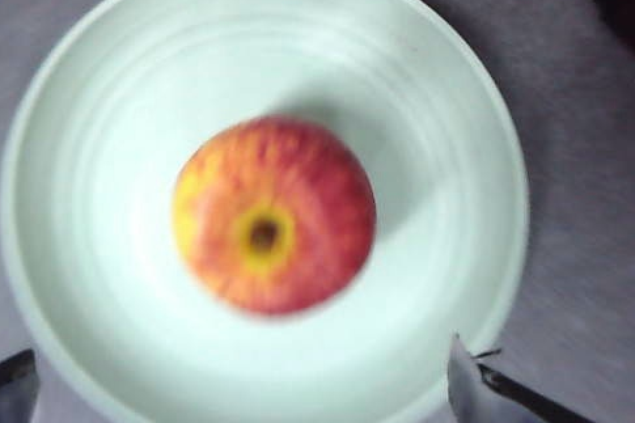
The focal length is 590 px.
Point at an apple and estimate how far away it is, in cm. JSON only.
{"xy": [272, 199], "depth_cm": 18.1}
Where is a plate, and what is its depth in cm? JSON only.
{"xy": [227, 38], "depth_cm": 23.2}
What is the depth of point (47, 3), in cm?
24.3
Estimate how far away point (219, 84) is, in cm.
23.9
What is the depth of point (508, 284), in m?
0.228
